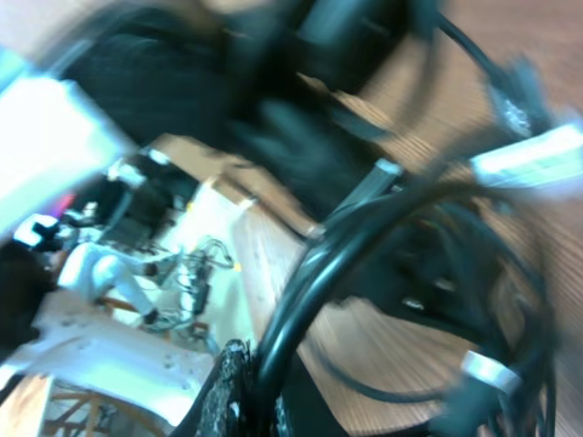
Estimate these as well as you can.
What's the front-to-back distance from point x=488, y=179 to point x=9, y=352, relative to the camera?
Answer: ~10.0 cm
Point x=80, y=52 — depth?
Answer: ~16.2 cm
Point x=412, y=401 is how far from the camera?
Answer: ~42.8 cm
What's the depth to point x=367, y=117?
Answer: ~76.8 cm
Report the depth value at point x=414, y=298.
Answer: ~21.3 cm
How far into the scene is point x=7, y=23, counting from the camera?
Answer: ~66.2 cm
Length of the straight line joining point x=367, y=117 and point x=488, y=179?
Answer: ~62.4 cm
